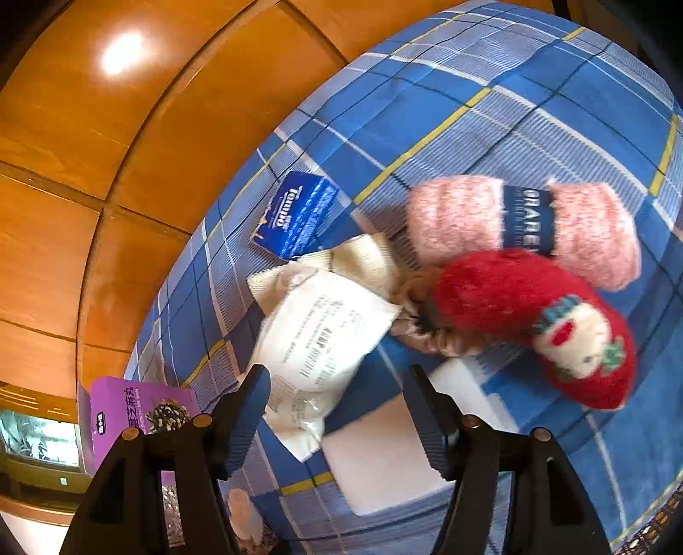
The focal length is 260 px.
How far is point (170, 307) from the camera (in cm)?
35.8
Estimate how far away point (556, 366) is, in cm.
7.4
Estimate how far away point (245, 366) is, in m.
0.223
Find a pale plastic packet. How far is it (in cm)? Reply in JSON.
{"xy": [314, 342], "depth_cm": 13.6}
